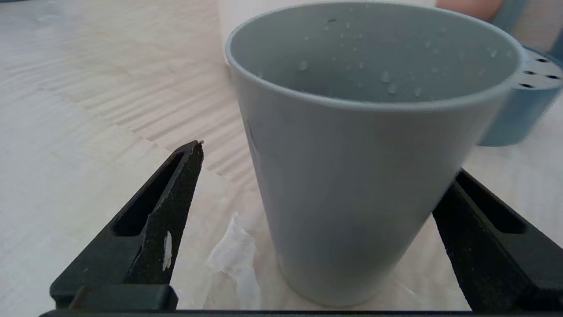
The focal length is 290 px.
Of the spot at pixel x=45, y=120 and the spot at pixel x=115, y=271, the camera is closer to the spot at pixel x=115, y=271.
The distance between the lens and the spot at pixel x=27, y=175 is 9 inches.
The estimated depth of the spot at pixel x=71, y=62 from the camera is 16 inches.
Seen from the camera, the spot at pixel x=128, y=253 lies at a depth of 3 inches.
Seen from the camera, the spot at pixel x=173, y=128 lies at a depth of 11 inches.
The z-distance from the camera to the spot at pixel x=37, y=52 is 17 inches.
